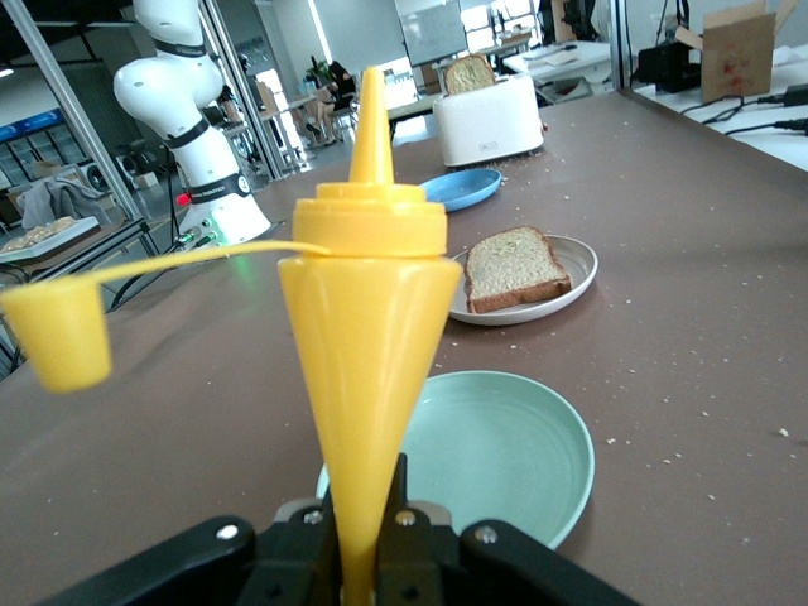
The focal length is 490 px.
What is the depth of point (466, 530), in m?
0.113
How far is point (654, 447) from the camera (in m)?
0.341
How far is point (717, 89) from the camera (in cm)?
109.8
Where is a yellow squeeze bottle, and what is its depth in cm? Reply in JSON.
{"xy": [366, 303], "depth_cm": 10.4}
